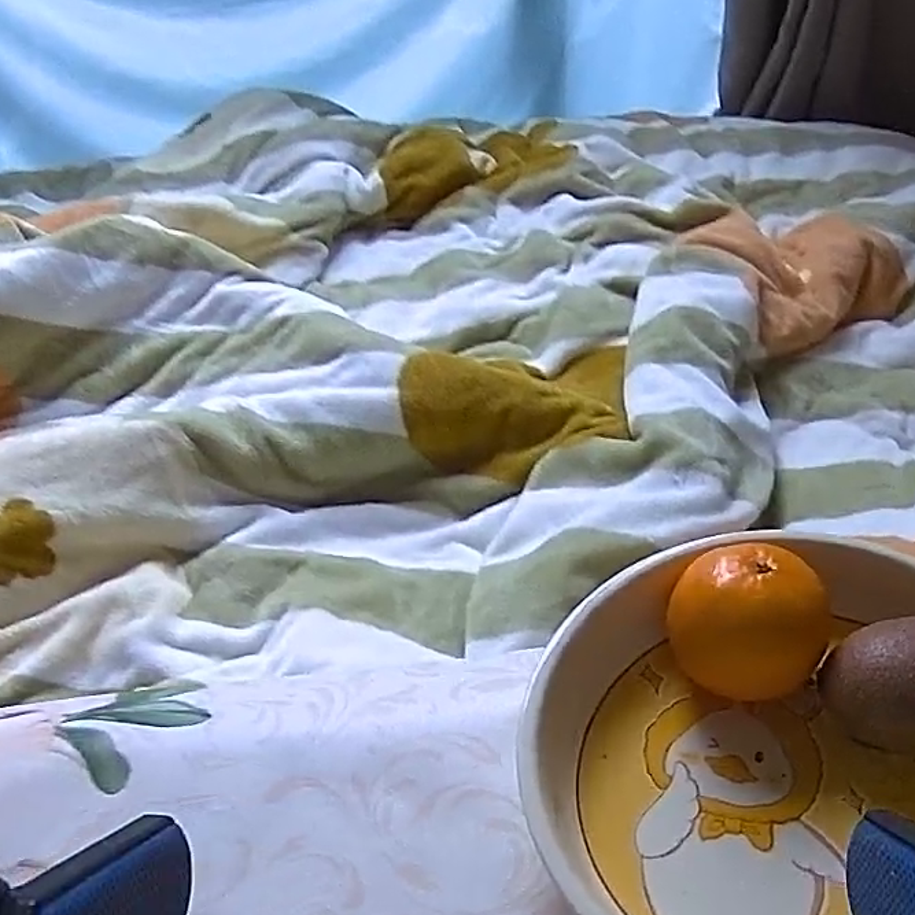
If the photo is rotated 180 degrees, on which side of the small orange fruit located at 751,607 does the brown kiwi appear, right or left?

left

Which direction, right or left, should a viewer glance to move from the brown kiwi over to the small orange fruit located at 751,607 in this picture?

left

